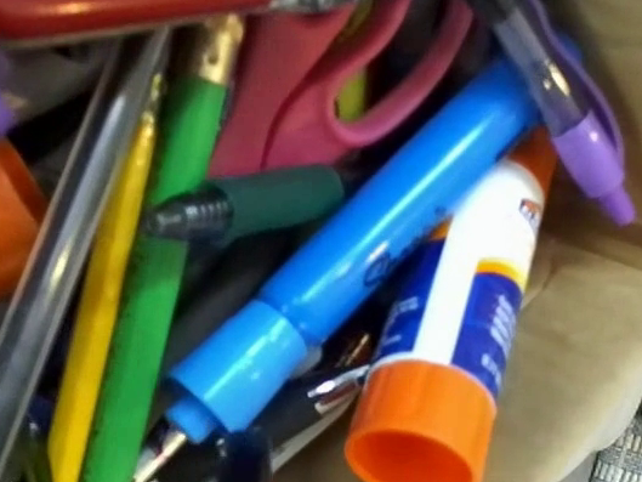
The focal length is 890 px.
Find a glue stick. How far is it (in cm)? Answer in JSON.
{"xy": [425, 415], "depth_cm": 15.9}
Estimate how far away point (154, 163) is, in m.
0.153
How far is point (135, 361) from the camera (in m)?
0.156
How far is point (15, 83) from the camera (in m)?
0.144
